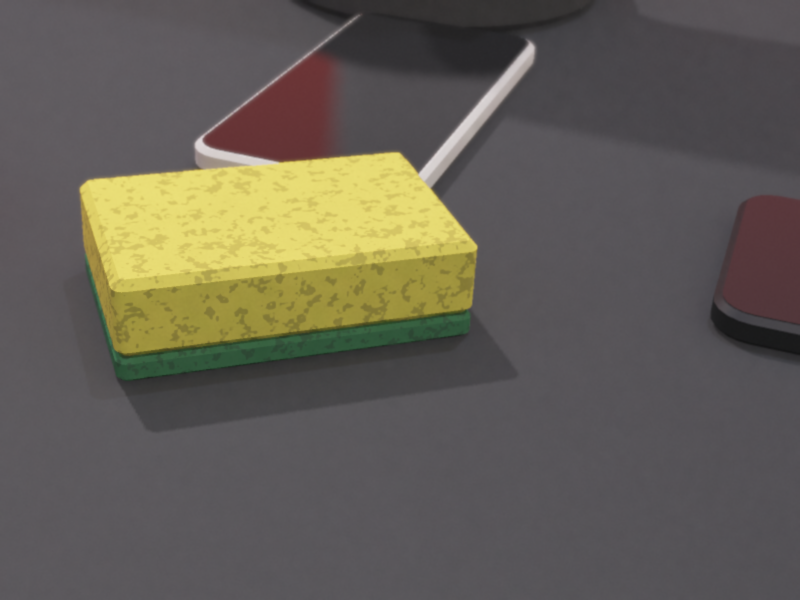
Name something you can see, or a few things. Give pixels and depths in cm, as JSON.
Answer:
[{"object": "phone", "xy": [375, 97], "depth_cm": 43.2}]

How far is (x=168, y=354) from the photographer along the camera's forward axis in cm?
29.7

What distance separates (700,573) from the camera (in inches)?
9.92

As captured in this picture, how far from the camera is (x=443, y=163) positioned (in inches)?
15.68

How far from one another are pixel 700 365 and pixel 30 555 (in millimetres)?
160

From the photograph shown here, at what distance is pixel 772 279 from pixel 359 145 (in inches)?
5.09

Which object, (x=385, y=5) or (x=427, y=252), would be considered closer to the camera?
(x=427, y=252)

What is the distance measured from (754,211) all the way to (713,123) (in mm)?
86

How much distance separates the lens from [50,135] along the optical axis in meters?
0.412

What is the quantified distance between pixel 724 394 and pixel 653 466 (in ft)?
0.118

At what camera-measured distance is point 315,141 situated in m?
0.398

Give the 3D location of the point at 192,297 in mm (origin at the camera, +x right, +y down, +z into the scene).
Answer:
(-46, -1, 291)

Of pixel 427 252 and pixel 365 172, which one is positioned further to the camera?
pixel 365 172

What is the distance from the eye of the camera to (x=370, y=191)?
330 mm

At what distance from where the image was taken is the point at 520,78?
1.569ft

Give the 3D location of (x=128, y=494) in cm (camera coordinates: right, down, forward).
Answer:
(-5.4, 3.9, 26.3)

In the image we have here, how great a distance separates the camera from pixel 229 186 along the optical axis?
32.8cm

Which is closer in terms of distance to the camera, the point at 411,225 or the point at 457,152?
the point at 411,225
